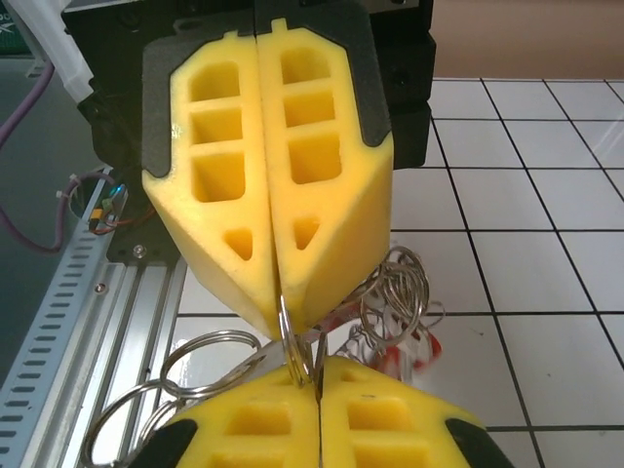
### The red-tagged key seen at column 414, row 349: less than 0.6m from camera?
Yep.

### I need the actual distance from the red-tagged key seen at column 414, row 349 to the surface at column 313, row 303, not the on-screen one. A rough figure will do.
About 0.29m.

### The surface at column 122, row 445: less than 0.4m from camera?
Yep.

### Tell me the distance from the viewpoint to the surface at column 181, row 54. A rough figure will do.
About 0.09m.

